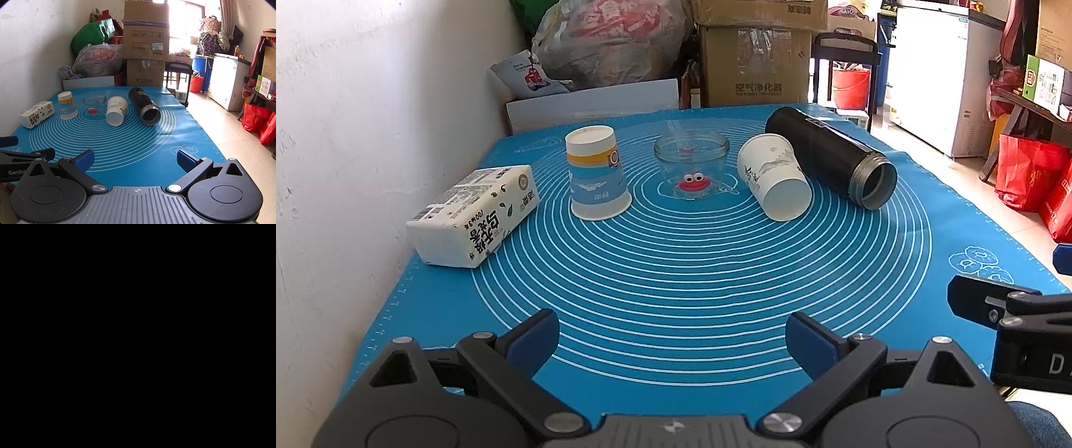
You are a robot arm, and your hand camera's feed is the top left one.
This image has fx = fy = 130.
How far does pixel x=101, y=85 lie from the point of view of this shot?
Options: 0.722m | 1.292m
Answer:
0.722m
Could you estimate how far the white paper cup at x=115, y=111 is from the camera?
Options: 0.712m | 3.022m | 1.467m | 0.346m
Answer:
0.346m
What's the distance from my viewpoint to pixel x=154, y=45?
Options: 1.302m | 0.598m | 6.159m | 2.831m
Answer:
0.598m
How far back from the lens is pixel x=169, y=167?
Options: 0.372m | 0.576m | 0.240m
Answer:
0.240m
